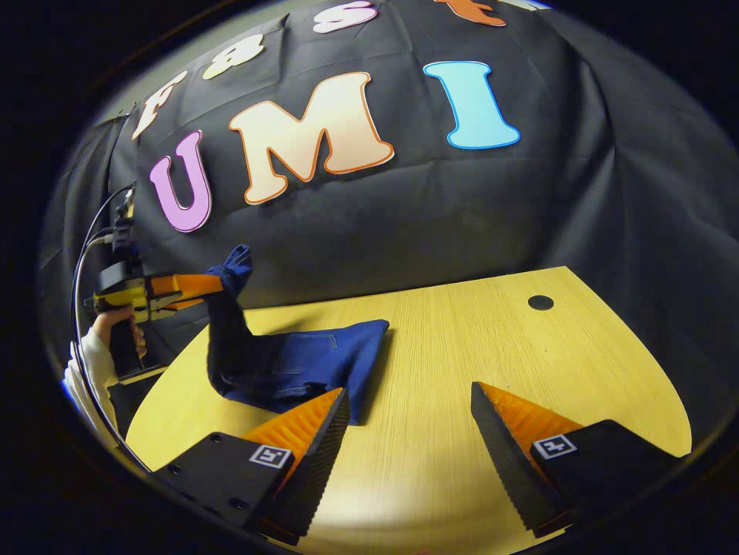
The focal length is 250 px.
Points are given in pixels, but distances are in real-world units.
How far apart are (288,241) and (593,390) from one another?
71.0 centimetres

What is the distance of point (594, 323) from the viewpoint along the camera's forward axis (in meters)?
0.312

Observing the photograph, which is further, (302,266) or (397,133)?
(302,266)

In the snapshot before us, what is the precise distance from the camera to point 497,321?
16.75 inches

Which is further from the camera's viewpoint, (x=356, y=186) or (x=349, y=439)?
(x=356, y=186)

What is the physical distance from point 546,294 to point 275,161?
0.703 m

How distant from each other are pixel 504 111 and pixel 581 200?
1.082ft

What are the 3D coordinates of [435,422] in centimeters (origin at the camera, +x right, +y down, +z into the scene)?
(8.2, 22.7, 27.5)

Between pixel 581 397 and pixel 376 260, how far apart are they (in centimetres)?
52.9

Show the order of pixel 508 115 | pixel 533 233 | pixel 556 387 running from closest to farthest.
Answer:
1. pixel 556 387
2. pixel 508 115
3. pixel 533 233

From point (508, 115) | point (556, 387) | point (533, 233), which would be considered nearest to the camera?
point (556, 387)

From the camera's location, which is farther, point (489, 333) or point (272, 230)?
point (272, 230)

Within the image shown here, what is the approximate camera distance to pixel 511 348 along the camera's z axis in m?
0.352

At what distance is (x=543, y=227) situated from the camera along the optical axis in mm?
485

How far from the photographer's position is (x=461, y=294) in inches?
21.60

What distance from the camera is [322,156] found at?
47.0cm

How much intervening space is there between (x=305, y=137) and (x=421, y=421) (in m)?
0.634

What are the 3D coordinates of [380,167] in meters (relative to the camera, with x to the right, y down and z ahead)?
(0.016, -0.262, 0.473)

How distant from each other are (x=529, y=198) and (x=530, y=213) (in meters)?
0.043

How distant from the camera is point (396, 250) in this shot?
1.875 feet

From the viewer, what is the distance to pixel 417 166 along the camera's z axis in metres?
0.461

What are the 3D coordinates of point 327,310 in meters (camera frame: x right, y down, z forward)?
(-0.114, 0.098, 0.649)

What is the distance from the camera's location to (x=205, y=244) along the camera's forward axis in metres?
0.626
